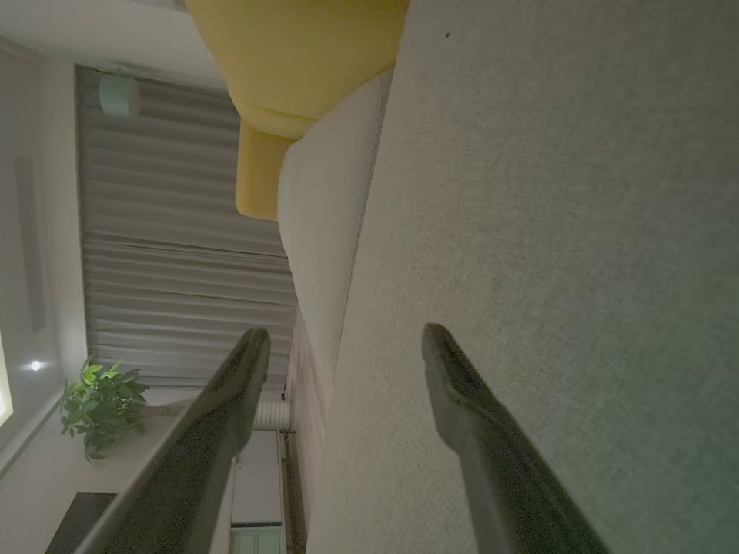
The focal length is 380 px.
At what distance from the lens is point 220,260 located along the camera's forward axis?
3670 mm

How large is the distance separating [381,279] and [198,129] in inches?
142.94

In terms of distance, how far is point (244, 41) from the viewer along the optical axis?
0.679 metres

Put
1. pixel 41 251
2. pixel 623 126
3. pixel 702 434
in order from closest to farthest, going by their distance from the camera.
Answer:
pixel 702 434 → pixel 623 126 → pixel 41 251

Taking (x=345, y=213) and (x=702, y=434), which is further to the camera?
(x=345, y=213)

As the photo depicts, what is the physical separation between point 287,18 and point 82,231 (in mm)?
3745

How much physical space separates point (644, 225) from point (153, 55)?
2975 mm

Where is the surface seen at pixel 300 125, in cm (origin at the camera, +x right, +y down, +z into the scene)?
(-31.7, -69.1, 176.4)

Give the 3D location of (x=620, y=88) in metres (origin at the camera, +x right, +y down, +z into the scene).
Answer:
(0.081, -0.061, 0.131)

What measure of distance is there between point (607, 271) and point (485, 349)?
62 mm

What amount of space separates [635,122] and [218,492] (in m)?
0.152

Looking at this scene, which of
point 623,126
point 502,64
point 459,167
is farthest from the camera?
point 459,167

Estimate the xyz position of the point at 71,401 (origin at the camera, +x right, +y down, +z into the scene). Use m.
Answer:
(-2.504, 1.037, 2.887)

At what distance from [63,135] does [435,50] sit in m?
3.964

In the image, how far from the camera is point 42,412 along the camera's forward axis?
311.2 centimetres

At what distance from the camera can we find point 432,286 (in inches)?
8.77

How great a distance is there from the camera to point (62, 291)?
336.7 cm

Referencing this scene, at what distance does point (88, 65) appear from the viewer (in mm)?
2992

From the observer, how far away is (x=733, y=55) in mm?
100

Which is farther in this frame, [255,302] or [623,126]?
[255,302]

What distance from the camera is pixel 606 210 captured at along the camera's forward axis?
12.9 centimetres

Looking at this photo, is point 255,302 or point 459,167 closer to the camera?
point 459,167

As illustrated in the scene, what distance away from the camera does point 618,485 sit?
0.369 ft
